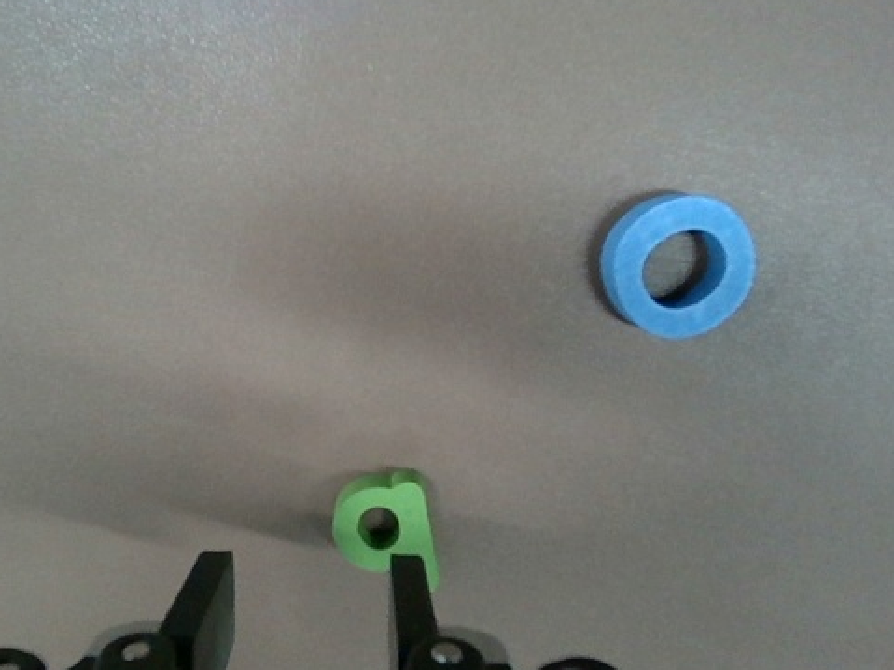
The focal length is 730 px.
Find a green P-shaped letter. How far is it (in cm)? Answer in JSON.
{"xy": [379, 516], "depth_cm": 18.7}
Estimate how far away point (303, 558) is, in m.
0.19
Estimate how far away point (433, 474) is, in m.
0.18
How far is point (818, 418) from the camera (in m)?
0.18
